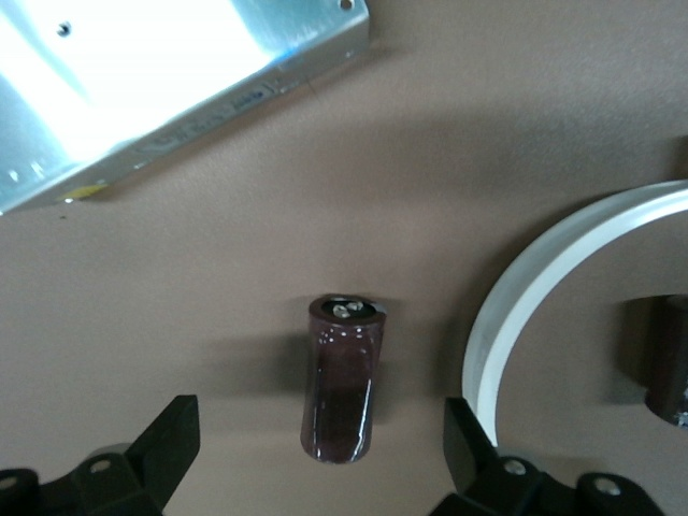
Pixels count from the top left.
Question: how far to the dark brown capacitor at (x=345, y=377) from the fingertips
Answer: 24 millimeters

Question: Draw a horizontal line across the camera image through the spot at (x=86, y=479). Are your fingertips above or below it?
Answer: above

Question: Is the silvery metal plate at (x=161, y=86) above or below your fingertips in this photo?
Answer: above

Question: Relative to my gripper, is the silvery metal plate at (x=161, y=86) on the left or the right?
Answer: left

